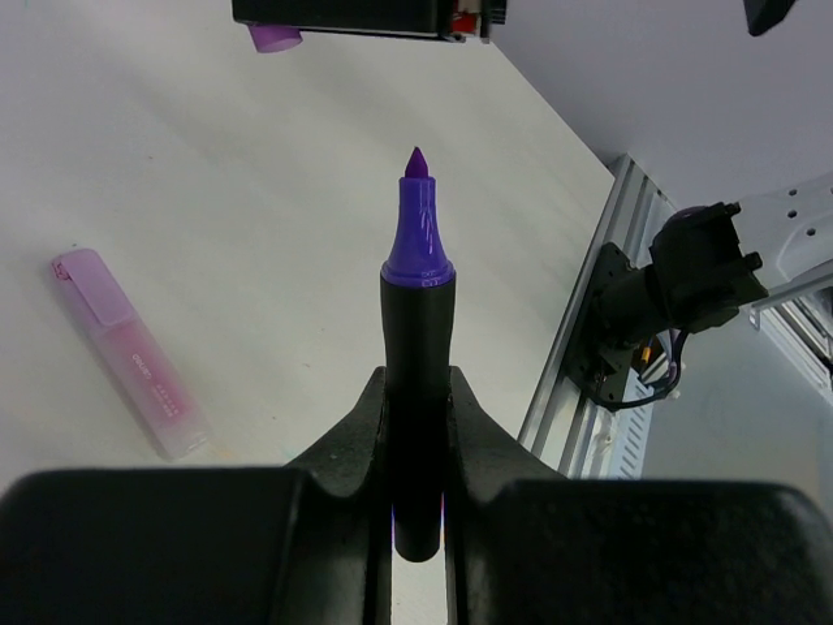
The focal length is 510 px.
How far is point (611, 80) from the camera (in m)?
0.655
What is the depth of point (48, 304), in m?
0.248
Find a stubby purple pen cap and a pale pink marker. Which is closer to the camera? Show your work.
Stubby purple pen cap: at (270, 38), depth ≈ 20.1 cm
Pale pink marker: at (94, 293), depth ≈ 24.8 cm
Compare the depths: 20.1 < 24.8
Closer: stubby purple pen cap
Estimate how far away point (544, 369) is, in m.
0.439
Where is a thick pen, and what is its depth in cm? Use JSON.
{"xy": [418, 272], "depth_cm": 10.4}
